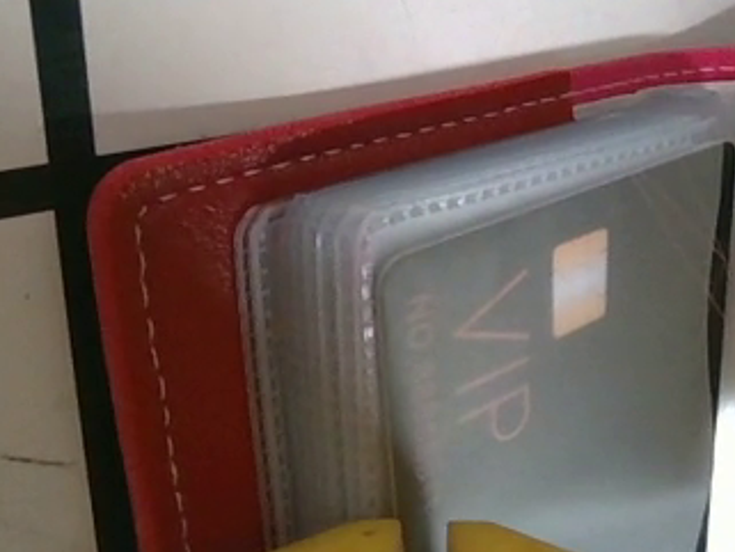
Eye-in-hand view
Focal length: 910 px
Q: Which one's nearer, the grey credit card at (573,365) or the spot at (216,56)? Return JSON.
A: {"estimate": "spot at (216,56)"}
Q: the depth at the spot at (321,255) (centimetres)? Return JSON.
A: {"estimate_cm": 8.0}
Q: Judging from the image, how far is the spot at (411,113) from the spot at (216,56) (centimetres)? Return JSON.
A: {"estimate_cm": 2.0}
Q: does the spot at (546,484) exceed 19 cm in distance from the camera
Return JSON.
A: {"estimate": false}
